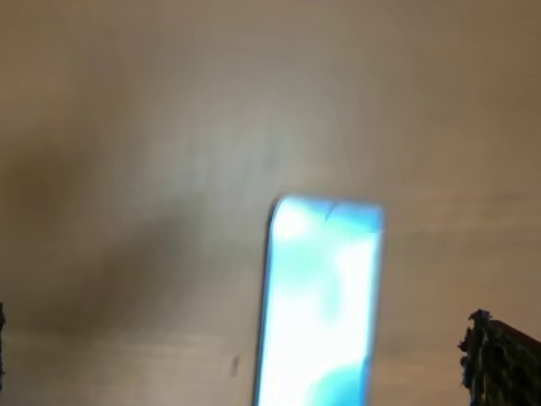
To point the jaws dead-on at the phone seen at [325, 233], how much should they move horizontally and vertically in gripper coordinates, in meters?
0.058 m to the right, 0.110 m down.
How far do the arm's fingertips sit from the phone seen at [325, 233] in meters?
0.236 m.
